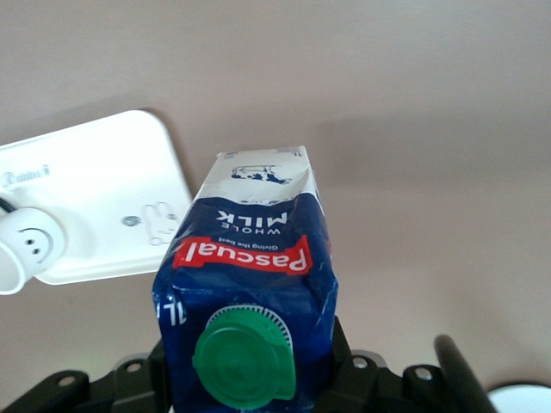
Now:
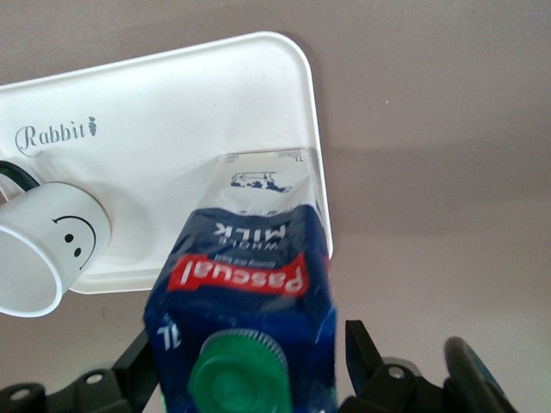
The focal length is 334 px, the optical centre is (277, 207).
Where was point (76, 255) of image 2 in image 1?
[34, 253]
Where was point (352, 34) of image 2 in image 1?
[188, 106]
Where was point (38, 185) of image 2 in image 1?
[15, 209]
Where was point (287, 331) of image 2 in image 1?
moved
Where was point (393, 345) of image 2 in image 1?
hidden
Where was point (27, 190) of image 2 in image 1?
[8, 213]
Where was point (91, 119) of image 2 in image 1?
[45, 165]
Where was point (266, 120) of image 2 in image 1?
[148, 161]
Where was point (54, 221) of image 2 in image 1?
[20, 231]
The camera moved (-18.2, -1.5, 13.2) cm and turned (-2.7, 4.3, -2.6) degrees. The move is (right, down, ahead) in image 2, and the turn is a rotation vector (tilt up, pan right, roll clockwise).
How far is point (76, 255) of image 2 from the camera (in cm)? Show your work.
Same point in image 1: (34, 253)
Lens distortion: small
Without the rotation = (34, 253) rotated by (2.7, -4.3, 2.6) degrees = (-7, 227)
Shift in x = -7 − 76 = -83 px
Pixels from centre = -7 − 277 = -284 px
Depth = (focal length × move right − pixels from centre × move ahead) / shift = (334 × (-18.2) − (-284) × 13.2) / (-83) = (-6078.8 − (-3748.8)) / (-83) = -2330 / (-83) = 28.1 cm
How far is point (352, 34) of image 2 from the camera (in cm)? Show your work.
Same point in image 1: (188, 106)
Lens distortion: small
Without the rotation = (188, 106) rotated by (2.7, -4.3, 2.6) degrees = (164, 81)
Shift in x = 164 − 352 = -188 px
Pixels from centre = 164 − 277 = -113 px
Depth = (focal length × move right − pixels from centre × move ahead) / shift = (334 × (-18.2) − (-113) × 13.2) / (-188) = (-6078.8 − (-1491.6)) / (-188) = -4587.2 / (-188) = 24.4 cm
